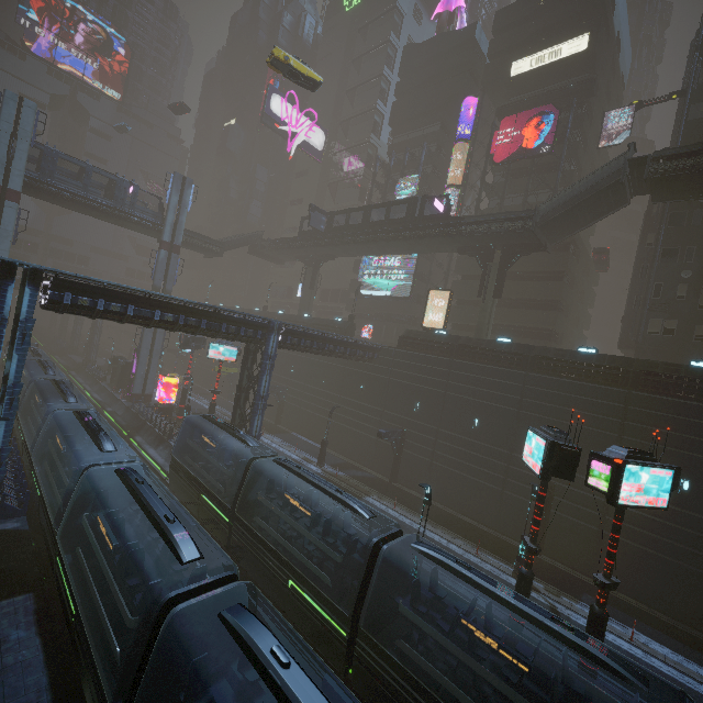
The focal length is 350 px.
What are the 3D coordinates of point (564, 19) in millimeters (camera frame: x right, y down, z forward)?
(22789, -35626, 37688)

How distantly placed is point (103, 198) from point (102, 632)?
40.6m

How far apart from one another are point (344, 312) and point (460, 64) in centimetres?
3730

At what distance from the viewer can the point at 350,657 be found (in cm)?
1237

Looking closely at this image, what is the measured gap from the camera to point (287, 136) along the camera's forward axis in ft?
209

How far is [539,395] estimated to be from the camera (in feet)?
82.1

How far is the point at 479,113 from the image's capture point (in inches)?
1713

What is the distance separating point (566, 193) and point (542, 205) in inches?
67.1

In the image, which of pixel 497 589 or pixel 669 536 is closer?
pixel 497 589

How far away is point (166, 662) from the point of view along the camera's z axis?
773 cm

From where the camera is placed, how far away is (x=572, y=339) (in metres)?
41.3

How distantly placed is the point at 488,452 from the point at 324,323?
911 inches

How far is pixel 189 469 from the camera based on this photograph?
21250 millimetres

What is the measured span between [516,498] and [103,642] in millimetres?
24318

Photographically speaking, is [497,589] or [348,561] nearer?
[497,589]

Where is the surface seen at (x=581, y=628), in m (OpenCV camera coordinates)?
(11.16, 13.45, 17.05)

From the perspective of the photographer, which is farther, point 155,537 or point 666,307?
point 666,307

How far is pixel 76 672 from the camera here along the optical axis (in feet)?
37.1

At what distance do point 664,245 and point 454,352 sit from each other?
1927cm

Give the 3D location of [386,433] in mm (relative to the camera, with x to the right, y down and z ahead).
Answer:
(2905, 6872, 29516)

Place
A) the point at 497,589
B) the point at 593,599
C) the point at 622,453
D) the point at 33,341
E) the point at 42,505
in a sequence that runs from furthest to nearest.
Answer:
the point at 33,341
the point at 593,599
the point at 42,505
the point at 622,453
the point at 497,589

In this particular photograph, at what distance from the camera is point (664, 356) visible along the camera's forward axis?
2944cm

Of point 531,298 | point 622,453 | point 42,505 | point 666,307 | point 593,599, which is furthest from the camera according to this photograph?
point 531,298
